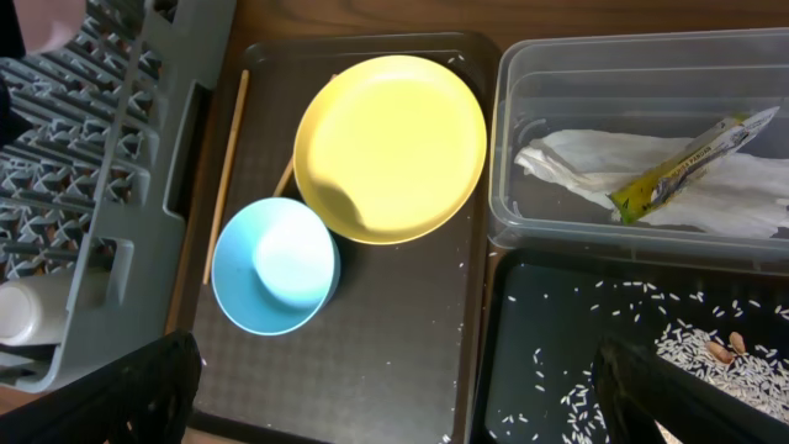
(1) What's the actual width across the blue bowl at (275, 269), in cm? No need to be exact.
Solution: Somewhere near 12 centimeters.
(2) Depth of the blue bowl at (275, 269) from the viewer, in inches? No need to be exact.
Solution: Roughly 16 inches.
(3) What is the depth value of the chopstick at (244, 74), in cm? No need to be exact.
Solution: The camera is 45 centimeters from the chopstick at (244, 74).
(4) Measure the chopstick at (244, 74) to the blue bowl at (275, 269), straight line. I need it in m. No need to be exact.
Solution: Straight line: 0.22 meters.
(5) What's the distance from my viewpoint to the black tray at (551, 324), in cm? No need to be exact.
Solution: About 33 centimeters.
